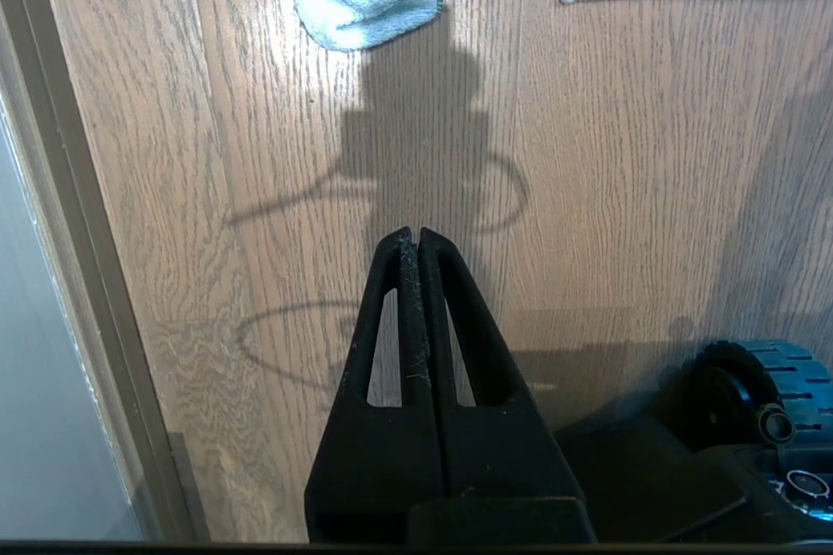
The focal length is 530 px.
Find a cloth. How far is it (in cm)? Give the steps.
Pixel: (357, 10)
Opposite edges: (298, 14), (437, 14)
Apparent size = 437 - 298 = 139 px
Real size ≈ 10.6 cm
Distance = focal length * real size / apparent size = 530 * 10.6 / 139 = 40.4 cm
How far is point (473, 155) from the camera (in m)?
0.46
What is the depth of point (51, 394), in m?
0.43
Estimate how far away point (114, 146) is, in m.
0.45
